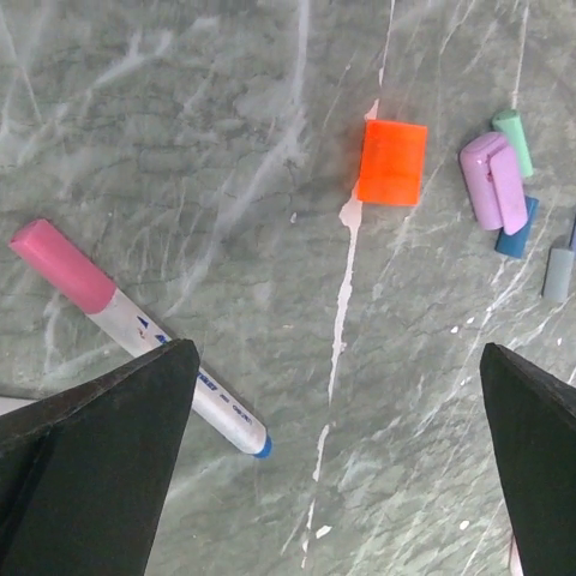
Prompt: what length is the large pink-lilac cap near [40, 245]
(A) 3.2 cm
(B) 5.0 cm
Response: (A)

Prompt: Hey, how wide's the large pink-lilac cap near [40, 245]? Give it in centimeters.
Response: 1.3 cm

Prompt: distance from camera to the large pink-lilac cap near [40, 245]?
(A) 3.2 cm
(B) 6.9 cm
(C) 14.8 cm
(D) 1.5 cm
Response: (C)

